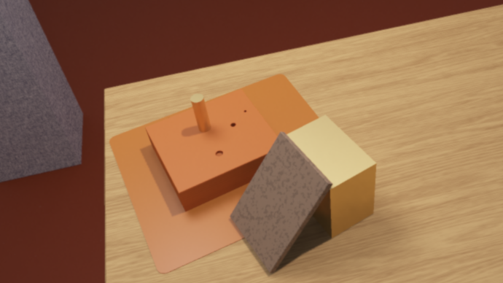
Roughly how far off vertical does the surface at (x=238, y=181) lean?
About 0°.
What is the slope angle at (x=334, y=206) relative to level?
About 90°.
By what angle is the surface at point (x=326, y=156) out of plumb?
About 90°.
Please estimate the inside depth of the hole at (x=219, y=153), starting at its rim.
About 0.4 centimetres.
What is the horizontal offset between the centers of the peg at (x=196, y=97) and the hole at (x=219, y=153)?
About 5.4 centimetres.
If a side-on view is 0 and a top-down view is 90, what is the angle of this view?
About 45°.
